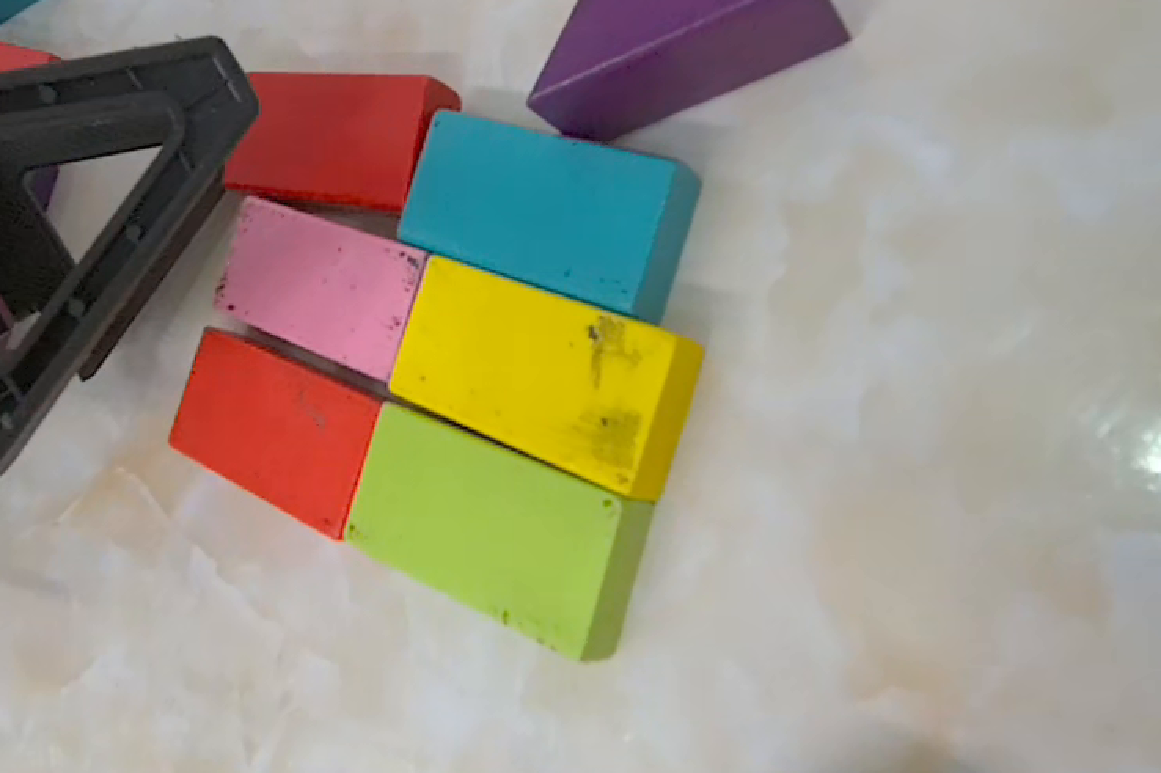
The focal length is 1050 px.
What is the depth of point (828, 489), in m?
0.193
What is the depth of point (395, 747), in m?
0.230
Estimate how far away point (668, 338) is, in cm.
19.8
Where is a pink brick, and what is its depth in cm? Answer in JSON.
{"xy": [322, 286], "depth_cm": 24.8}
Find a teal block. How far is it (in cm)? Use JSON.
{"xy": [563, 214], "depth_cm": 22.0}
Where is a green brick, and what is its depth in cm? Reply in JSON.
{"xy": [468, 516], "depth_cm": 21.6}
